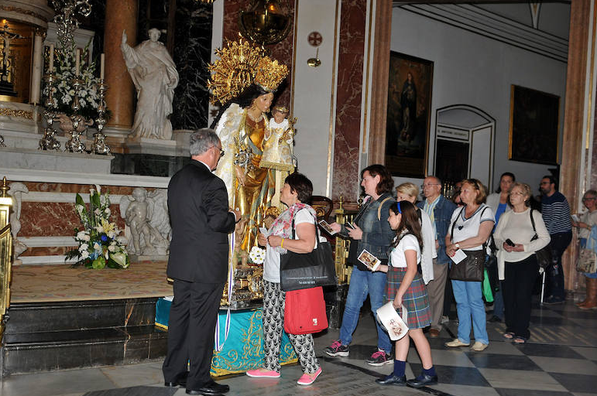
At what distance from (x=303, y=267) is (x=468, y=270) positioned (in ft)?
7.81

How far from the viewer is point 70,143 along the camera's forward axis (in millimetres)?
8716

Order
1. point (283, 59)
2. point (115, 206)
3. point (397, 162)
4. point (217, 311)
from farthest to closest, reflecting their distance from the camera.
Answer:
1. point (397, 162)
2. point (283, 59)
3. point (115, 206)
4. point (217, 311)

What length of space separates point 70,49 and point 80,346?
5739mm

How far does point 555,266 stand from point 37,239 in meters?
7.55

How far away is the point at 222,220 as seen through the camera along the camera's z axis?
4366 millimetres

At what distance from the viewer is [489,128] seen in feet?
54.6

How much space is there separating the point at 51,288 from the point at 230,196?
1.98 meters

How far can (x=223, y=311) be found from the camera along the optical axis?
16.9 ft

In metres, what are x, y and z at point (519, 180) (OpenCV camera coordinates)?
(6.38, -0.50, 17.45)

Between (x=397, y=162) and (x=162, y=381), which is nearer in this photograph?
(x=162, y=381)

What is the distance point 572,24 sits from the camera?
35.4 feet

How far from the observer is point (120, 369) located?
5096 mm

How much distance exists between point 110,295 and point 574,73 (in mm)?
8886

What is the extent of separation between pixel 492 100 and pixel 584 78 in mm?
5873

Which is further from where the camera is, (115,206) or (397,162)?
(397,162)

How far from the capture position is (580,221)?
369 inches

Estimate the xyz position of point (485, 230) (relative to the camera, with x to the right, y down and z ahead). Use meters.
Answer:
(1.95, 0.33, 6.29)

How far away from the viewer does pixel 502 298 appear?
7.50 m

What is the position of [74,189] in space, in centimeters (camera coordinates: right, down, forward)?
(-289, -10, 772)

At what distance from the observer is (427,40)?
1475 cm

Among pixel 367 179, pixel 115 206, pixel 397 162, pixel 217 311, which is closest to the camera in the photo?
pixel 217 311
